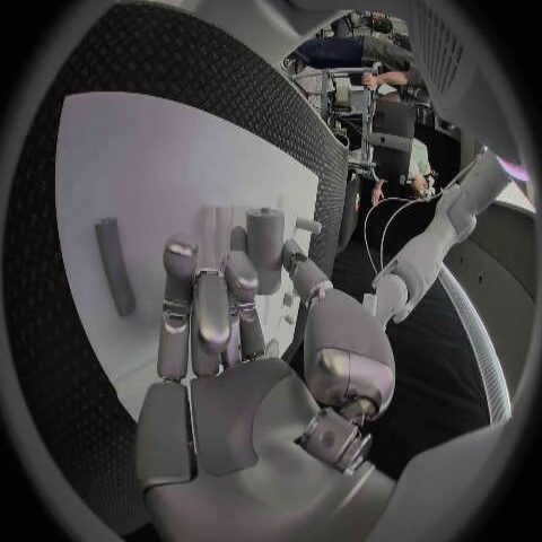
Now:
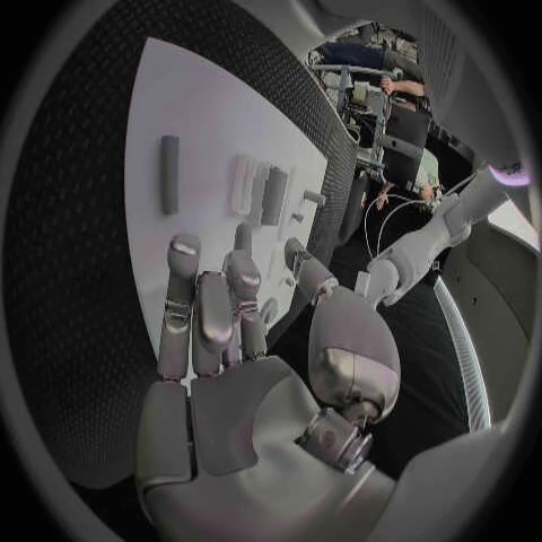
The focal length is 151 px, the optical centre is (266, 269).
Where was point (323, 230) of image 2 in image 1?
[321, 250]
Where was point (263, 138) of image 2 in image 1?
[236, 174]
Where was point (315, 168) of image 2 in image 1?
[306, 192]
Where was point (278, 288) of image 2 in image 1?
[278, 327]
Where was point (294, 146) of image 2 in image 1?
[277, 172]
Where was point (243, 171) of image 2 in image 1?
[214, 225]
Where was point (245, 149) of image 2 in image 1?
[214, 196]
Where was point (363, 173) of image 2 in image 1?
[354, 175]
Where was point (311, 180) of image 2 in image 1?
[302, 206]
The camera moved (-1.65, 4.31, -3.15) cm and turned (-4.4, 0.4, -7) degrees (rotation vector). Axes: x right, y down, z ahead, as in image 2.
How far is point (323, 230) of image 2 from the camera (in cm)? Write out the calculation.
In image 1: (321, 250)
Lens distortion: too large to triangulate
Depth by eye ~ 48.2 cm
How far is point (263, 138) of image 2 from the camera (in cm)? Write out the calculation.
In image 1: (236, 174)
Lens distortion: too large to triangulate
Depth by eye ~ 16.3 cm
